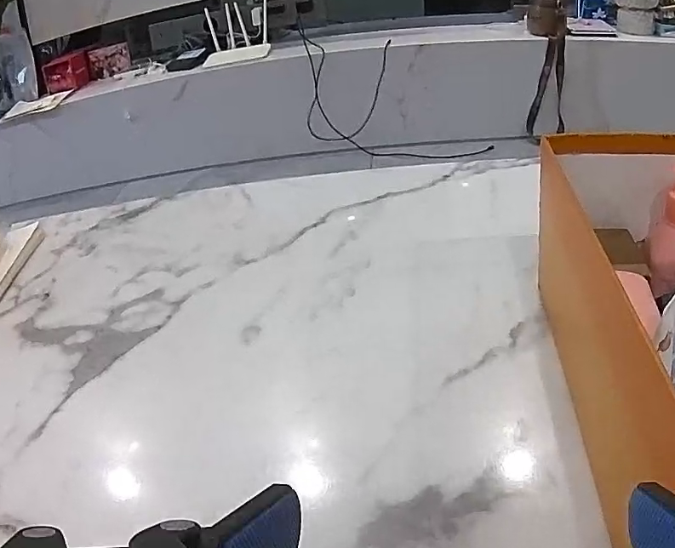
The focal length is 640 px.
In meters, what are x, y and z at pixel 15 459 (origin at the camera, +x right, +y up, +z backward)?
(-0.223, -0.115, -0.377)

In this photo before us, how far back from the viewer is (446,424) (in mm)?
345

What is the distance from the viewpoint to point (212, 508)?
32.1 cm

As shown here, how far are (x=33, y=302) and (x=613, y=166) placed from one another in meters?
0.505

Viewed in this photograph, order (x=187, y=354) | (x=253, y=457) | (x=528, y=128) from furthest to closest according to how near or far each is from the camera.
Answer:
(x=528, y=128) → (x=187, y=354) → (x=253, y=457)

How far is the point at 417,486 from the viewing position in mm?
311

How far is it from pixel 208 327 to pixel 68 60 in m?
1.905

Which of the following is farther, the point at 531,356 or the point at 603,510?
the point at 531,356

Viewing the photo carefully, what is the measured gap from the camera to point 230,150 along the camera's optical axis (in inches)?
74.27

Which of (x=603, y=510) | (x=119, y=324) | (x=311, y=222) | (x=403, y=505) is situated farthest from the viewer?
(x=311, y=222)

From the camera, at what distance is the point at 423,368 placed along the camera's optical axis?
1.278ft

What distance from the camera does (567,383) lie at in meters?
0.350

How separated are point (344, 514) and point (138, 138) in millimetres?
1791

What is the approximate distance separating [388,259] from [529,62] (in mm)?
1387

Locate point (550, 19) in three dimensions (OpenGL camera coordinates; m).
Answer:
(0.567, 0.737, -1.625)

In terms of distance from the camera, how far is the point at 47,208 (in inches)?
76.39

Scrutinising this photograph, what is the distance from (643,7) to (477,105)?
0.600 meters

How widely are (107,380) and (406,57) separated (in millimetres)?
1477

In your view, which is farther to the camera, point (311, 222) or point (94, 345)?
point (311, 222)

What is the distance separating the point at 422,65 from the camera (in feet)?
5.591

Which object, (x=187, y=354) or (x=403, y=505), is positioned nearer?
(x=403, y=505)

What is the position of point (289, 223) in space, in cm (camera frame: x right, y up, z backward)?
(-4.5, 4.7, -58.9)

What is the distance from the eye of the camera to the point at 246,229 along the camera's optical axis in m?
0.596
